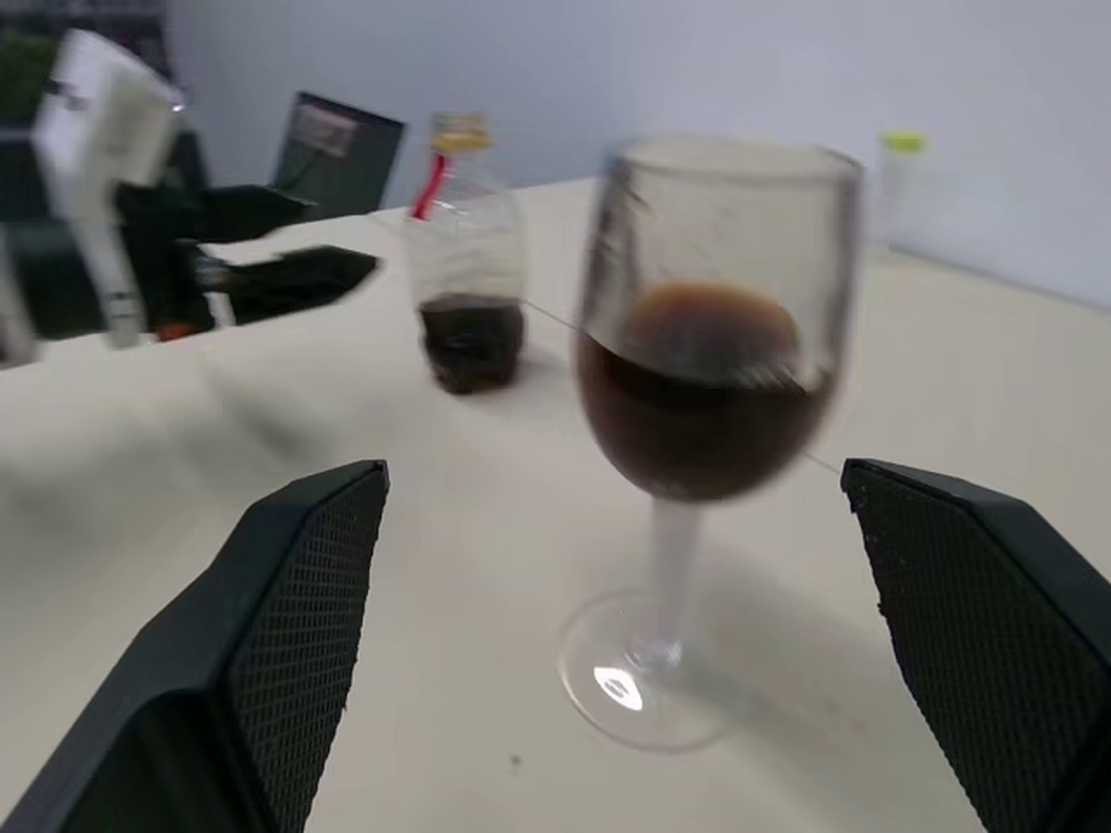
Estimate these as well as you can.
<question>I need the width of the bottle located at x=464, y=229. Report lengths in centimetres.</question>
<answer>about 6.5 centimetres</answer>
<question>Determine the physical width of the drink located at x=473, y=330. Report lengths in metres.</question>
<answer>about 0.059 metres</answer>
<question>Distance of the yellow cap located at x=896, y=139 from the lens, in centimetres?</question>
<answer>about 58.9 centimetres</answer>
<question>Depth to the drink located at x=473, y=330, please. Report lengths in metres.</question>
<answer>about 0.398 metres</answer>
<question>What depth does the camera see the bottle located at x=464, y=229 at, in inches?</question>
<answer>about 14.5 inches</answer>
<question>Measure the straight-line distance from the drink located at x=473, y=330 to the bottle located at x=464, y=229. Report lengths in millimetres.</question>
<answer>about 58 millimetres</answer>
